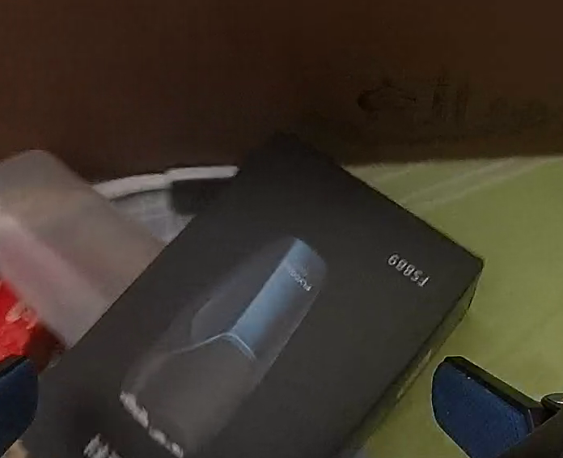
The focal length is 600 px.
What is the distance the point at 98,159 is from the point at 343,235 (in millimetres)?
111

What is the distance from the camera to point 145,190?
0.245m

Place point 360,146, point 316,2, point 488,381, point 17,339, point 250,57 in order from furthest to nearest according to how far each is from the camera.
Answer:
1. point 360,146
2. point 17,339
3. point 250,57
4. point 316,2
5. point 488,381

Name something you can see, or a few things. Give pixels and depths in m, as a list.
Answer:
- open brown box (238, 78): 0.186 m
- frosted plastic tube (68, 248): 0.195 m
- black FLYCO box (262, 353): 0.164 m

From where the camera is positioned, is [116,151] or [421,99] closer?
[421,99]

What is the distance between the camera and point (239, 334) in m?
0.167

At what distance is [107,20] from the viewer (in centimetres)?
16.0

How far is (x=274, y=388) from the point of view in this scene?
0.159 metres

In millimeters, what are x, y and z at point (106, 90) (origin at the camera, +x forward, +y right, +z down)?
(190, -57, -46)

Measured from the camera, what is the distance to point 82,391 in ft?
0.546

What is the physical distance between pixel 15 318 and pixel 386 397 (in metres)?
0.132

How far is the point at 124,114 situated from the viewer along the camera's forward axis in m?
0.204

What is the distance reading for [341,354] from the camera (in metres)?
0.161

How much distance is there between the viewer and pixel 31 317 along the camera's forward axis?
20.2 cm

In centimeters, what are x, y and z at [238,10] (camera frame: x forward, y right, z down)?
(15.8, -1.1, -6.0)

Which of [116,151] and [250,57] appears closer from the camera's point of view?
[250,57]

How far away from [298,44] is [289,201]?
47 millimetres

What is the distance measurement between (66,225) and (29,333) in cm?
4.1
